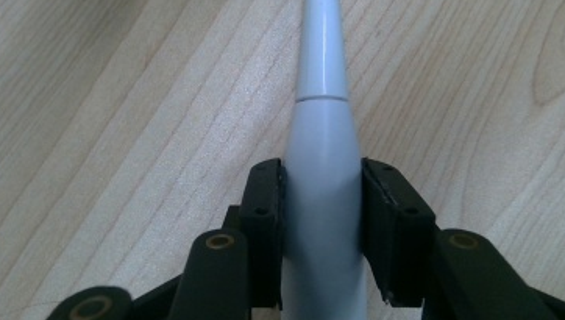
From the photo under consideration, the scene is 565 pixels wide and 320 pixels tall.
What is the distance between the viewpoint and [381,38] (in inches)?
4.44

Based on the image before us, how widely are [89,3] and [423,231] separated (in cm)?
12.0

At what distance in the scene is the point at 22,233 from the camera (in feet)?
0.352

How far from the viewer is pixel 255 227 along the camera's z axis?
0.234 feet

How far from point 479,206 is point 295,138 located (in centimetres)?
7.0

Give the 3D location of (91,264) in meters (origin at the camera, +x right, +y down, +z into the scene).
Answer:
(-0.062, 0.034, 0.108)

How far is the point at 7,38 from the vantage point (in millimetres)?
109

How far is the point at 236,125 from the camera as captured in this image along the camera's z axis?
0.110 meters

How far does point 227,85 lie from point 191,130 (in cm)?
1.9

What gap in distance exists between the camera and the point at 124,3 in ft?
0.362

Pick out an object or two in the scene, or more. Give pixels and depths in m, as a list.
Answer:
- toothbrush handle (322, 208): 0.085 m

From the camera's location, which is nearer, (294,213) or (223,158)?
(294,213)

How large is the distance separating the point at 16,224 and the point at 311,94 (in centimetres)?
10.2

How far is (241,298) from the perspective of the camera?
2.14 inches

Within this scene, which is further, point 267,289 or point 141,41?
point 141,41

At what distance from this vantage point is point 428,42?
0.113m

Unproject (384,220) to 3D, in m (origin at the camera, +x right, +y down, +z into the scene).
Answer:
(0.023, 0.014, 0.076)
